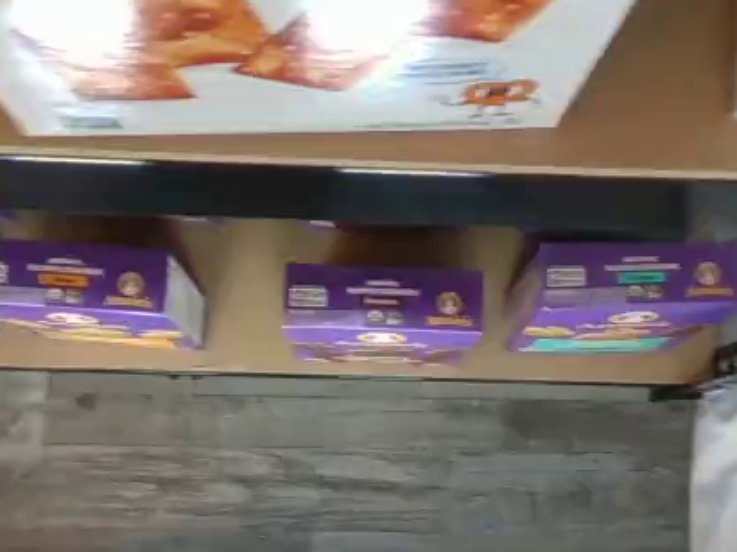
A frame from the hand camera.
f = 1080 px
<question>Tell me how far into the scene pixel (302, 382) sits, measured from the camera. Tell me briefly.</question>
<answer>The distance between the lens and pixel (302, 382) is 100.5 centimeters.</answer>
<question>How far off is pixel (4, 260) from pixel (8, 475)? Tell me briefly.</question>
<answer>A straight line from pixel (8, 475) to pixel (4, 260) would be 32.0 centimeters long.</answer>
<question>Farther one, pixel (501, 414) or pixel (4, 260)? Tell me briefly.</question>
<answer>Comparing how far pixel (501, 414) and pixel (4, 260) are from the camera, the farther is pixel (501, 414).</answer>
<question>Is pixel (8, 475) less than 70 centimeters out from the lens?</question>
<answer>no</answer>
